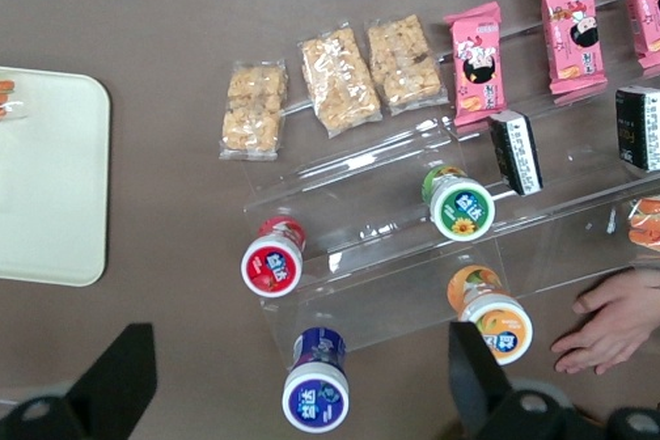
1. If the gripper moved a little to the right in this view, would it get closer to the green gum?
yes
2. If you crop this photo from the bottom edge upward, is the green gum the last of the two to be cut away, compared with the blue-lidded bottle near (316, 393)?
yes
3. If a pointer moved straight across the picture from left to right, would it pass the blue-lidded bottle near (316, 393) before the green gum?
yes
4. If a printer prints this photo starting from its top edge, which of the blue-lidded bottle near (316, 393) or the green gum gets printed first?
the green gum
